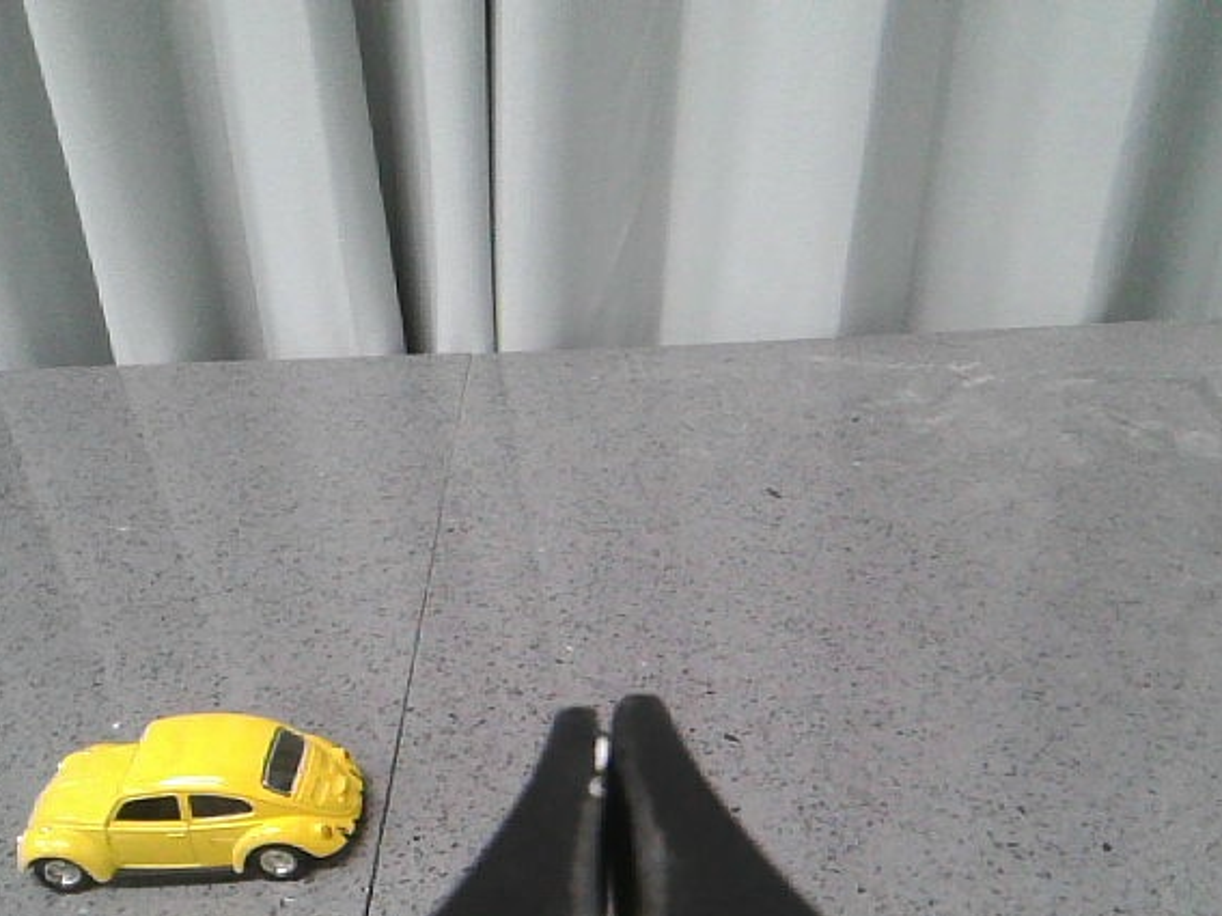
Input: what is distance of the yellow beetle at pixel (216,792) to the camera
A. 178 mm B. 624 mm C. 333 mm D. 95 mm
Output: C
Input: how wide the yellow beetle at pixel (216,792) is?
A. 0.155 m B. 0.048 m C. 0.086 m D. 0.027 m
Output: B
